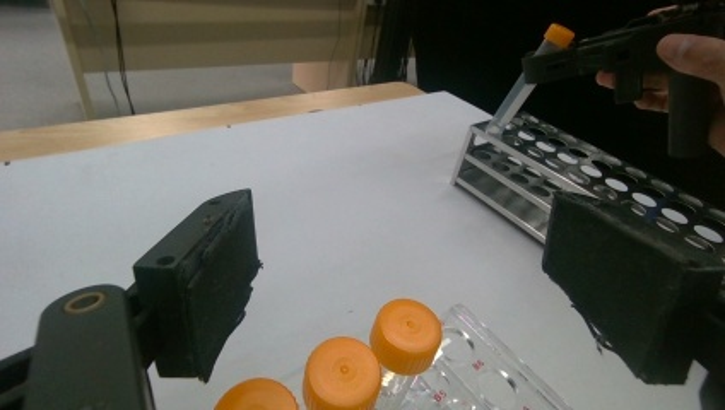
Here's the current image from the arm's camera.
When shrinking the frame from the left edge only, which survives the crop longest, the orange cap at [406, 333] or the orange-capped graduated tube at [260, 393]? The orange cap.
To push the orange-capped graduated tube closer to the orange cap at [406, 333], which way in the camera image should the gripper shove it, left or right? Right.
